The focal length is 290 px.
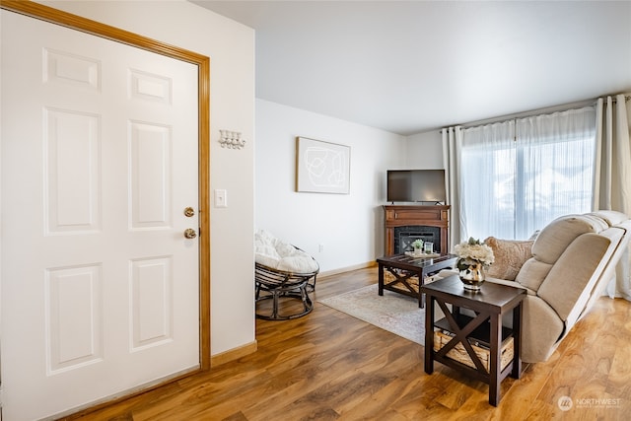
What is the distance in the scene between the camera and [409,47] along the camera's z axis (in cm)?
242

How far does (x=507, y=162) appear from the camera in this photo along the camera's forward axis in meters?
4.34

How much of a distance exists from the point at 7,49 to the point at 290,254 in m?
2.60

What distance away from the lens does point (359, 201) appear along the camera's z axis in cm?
491

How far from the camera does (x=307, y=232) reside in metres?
4.18

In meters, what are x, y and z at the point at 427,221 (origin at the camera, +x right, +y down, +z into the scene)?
(1.87, 0.18, 4.76)

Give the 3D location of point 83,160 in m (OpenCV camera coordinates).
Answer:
(-1.24, -0.27, 1.52)

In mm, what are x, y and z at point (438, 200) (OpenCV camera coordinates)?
(2091, -168, 4859)

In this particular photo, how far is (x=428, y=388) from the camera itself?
1749 millimetres

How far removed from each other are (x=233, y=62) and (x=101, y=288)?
1653 millimetres

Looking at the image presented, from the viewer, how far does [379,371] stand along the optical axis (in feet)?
6.35

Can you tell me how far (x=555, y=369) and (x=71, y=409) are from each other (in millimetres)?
2969

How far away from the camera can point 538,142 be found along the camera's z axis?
4.02 metres

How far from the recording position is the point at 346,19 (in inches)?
80.1

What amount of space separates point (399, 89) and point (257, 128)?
1.79m

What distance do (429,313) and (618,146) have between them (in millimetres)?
3527

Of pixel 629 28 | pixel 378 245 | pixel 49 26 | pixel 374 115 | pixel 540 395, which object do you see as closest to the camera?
pixel 49 26

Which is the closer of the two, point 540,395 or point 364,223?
point 540,395

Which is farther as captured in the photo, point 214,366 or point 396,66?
point 396,66

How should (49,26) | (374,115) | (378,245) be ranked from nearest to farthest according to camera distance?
1. (49,26)
2. (374,115)
3. (378,245)

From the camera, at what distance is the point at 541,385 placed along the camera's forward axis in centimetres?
177

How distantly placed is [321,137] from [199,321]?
10.4 ft

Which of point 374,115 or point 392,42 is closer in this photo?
point 392,42
